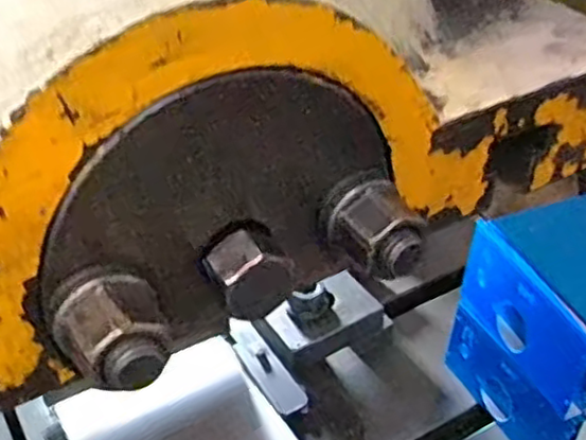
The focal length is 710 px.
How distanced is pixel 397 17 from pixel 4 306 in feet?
0.670

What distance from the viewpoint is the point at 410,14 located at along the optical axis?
1.099ft

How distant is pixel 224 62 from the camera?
0.231 meters

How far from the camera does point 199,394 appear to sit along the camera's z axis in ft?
1.868

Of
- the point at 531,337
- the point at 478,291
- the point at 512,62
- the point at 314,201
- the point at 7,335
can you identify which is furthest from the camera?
the point at 478,291

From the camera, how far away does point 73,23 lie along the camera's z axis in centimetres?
21.3

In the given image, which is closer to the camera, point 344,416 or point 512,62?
point 512,62

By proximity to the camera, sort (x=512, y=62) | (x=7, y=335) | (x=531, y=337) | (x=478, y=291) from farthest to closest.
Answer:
(x=478, y=291)
(x=531, y=337)
(x=512, y=62)
(x=7, y=335)

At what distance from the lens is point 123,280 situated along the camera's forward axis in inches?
9.64

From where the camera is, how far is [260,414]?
541mm

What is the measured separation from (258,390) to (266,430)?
4.1 centimetres

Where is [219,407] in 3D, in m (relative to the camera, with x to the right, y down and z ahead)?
(-0.058, 0.149, 0.552)

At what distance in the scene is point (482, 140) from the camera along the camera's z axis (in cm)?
32.3

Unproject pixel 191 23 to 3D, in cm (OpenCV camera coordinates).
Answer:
(-3.0, -5.8, 21.9)

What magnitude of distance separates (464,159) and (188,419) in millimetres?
329

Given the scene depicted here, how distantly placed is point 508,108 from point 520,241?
1.090ft

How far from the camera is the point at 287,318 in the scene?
62.3 centimetres

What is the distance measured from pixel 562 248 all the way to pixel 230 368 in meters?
0.304

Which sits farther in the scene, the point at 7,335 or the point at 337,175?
the point at 337,175

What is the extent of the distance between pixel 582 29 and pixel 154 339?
0.279 metres

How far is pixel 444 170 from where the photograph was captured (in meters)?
0.318

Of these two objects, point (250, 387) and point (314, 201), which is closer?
point (314, 201)

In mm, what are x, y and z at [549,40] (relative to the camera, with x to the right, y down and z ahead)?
(129, -89, 363)
